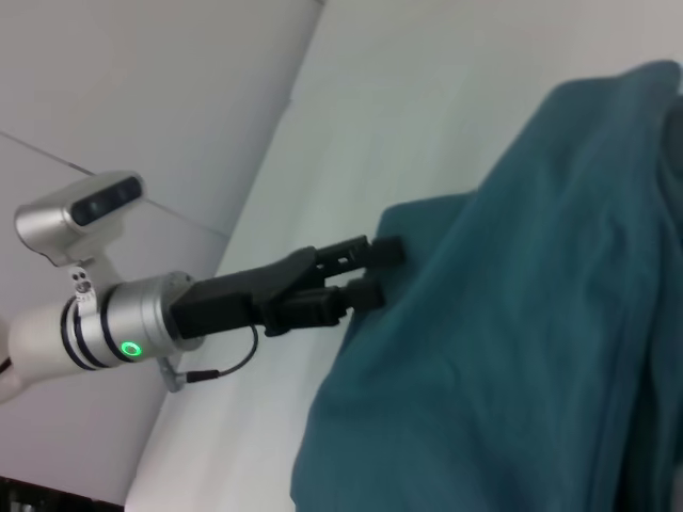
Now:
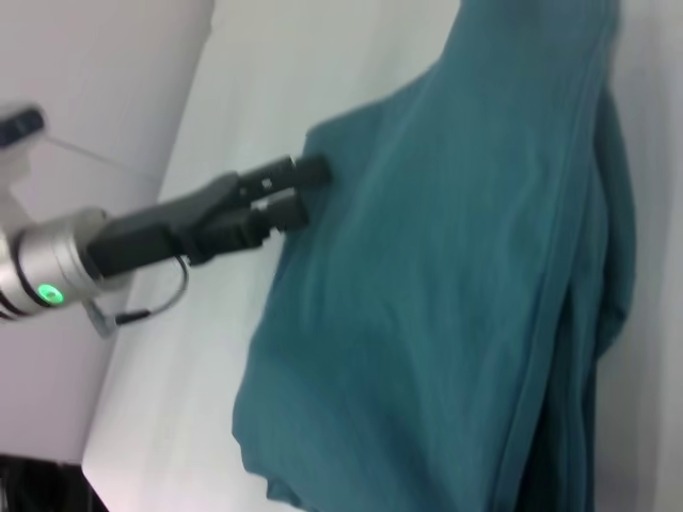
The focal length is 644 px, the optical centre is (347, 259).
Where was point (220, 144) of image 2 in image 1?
[290, 212]
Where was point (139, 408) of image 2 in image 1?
[187, 460]
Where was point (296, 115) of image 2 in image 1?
[368, 195]
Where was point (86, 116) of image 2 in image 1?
[167, 174]
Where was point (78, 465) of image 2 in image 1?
[120, 505]
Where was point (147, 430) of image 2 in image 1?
[194, 485]
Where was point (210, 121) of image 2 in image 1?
[283, 188]
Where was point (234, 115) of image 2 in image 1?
[306, 186]
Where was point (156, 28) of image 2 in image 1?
[239, 97]
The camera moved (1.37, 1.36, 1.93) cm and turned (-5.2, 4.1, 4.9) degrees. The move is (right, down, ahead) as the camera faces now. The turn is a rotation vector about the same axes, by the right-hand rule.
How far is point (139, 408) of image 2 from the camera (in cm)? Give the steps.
Match in image 1: (187, 460)
Lens distortion: small
Corrected for the turn = (187, 460) rotated by (5.2, -4.1, -4.9) degrees = (157, 415)
Parallax in x = 157 - 139 = 18 px
Pixels from centre = 157 - 347 = -190 px
Depth = (focal length * move right - pixels from centre * move ahead) / parallax = (644 * 1.37 - (-190) * 1.93) / 18 = (882.28 - (-366.7)) / 18 = 1248.98 / 18 = 69.4 cm
